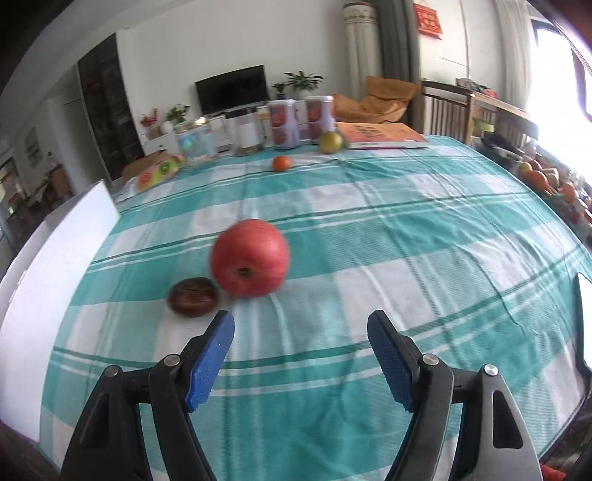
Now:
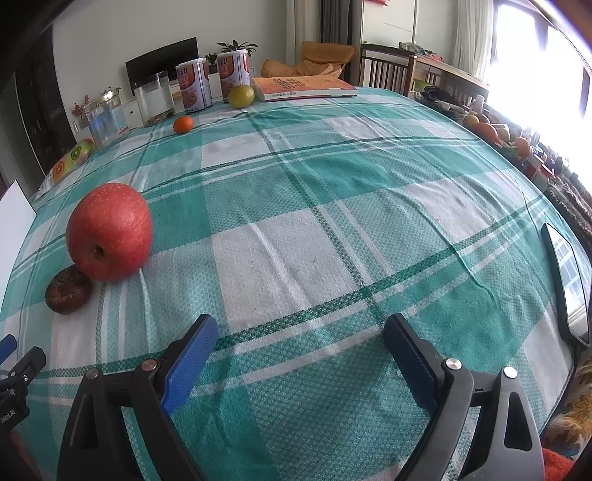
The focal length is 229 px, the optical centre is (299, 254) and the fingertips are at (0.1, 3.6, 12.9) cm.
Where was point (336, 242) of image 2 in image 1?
[422, 286]
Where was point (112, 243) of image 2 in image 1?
[264, 269]
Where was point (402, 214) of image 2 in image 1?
[466, 267]
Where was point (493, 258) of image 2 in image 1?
[528, 303]
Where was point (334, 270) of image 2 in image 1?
[421, 305]
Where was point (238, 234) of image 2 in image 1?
[354, 273]
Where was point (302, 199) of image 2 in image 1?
[397, 250]
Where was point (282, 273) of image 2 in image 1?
[387, 305]
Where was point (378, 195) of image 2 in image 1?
[450, 251]
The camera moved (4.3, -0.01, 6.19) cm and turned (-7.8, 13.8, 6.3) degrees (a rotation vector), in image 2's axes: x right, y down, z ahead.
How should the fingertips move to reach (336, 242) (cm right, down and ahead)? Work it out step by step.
Same point in image 1: (422, 286)
Lens distortion: too large to triangulate
Depth by eye ≈ 15.1 cm
Right of the camera = (x - centre x) · depth / focal length = (336 - 299) · 15.1 / 229 = 2.4 cm
Down from the camera = (y - centre y) · depth / focal length = (242 - 254) · 15.1 / 229 = -0.8 cm
Offset = (right, down, depth) - fingertips = (2.4, -0.8, 15.1) - (0.1, 3.6, 12.9) = (2.3, -4.4, 2.2) cm
Is that point where the fingertips would close? no
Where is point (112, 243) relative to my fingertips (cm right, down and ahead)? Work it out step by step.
Same point in image 1: (264, 269)
Lens distortion: too large to triangulate
Depth by eye ≈ 10.1 cm
Right of the camera ≈ -11.0 cm
Down from the camera ≈ -0.7 cm
Offset = (right, down, depth) - fingertips = (-11.0, -0.7, 10.1) - (0.1, 3.6, 12.9) = (-11.1, -4.3, -2.8) cm
Is that point where the fingertips would close? no
